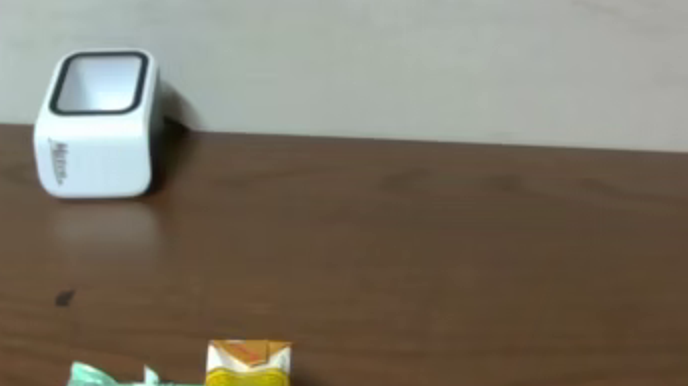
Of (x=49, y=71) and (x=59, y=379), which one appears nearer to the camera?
(x=59, y=379)

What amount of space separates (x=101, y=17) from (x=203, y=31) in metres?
0.095

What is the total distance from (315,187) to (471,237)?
0.444 ft

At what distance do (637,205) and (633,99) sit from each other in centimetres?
12.0

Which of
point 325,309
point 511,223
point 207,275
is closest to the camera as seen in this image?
point 325,309

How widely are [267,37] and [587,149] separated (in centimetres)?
30.6

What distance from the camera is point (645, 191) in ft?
1.752

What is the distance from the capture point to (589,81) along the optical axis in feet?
1.905

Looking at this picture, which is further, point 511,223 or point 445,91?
point 445,91

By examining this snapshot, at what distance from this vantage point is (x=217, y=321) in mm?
377

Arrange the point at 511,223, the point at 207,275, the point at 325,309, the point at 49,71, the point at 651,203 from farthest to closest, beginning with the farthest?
the point at 49,71 > the point at 651,203 > the point at 511,223 > the point at 207,275 > the point at 325,309

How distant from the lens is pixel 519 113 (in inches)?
23.58

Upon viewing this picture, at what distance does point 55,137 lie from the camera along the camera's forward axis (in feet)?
1.555

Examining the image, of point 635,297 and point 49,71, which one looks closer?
point 635,297

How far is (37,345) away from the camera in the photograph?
0.354 m

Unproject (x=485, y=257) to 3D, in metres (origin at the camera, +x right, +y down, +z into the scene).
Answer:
(0.095, 0.044, 0.445)

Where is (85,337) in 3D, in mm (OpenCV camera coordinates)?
(-149, 83, 361)

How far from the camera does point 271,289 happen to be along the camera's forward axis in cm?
40.6

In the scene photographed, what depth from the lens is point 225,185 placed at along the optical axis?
531 mm

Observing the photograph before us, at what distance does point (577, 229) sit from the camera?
1.575 feet

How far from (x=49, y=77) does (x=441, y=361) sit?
47.2 cm

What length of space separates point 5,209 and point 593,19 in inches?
19.65

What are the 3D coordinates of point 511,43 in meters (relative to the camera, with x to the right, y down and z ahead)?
(0.142, -0.127, 0.570)
